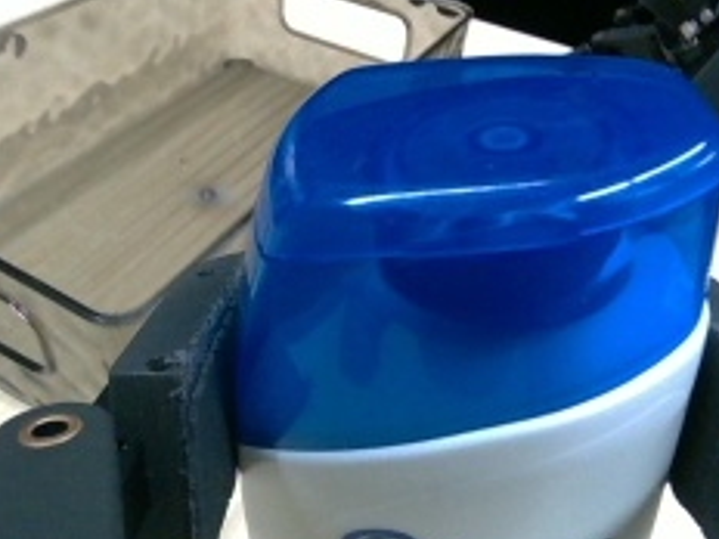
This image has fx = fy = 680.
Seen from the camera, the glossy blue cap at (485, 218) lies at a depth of 6.0 centimetres.
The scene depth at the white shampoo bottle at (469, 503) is 7.1 centimetres.
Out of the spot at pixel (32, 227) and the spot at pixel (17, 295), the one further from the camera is the spot at pixel (32, 227).
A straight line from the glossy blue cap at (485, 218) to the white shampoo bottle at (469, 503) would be 3.1 centimetres long.
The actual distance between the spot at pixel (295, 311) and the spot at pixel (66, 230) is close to 26.7 centimetres.
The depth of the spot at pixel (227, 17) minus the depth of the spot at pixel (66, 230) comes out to 9.8 centimetres.
